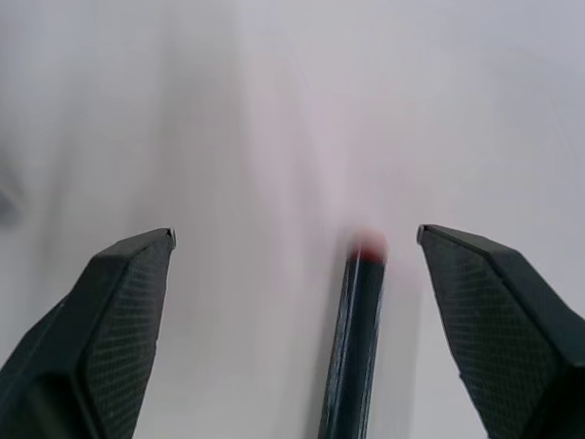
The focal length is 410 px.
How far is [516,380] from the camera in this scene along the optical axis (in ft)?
0.22

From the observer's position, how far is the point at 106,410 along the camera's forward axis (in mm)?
62

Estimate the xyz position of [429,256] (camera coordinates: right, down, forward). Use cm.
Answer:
(3.4, 0.9, 10.2)

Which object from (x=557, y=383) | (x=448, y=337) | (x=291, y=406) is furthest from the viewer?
(x=291, y=406)

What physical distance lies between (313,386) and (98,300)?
12.0 centimetres

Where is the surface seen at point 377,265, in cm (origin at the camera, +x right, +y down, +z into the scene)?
(3.9, 2.1, 18.6)

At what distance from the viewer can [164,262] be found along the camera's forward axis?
0.10 metres

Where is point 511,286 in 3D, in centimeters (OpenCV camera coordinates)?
(3.7, 1.1, 6.9)

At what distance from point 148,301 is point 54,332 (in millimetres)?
23

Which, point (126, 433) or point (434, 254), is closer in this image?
point (126, 433)

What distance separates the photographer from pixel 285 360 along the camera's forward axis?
0.17 metres

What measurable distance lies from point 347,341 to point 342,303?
0.02m

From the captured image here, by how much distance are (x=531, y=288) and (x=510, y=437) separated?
25 millimetres

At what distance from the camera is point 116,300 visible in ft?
0.21

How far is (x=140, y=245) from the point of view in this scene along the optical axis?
0.08 metres

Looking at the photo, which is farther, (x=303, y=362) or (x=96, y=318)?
(x=303, y=362)

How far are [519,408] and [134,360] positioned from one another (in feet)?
0.21

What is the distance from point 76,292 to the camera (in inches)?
2.60

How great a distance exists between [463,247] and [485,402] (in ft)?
0.10

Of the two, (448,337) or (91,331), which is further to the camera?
(448,337)

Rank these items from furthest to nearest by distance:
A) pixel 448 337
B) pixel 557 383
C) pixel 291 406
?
pixel 291 406 → pixel 448 337 → pixel 557 383

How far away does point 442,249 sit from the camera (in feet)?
0.31

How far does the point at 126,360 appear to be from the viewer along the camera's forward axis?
6.8 cm
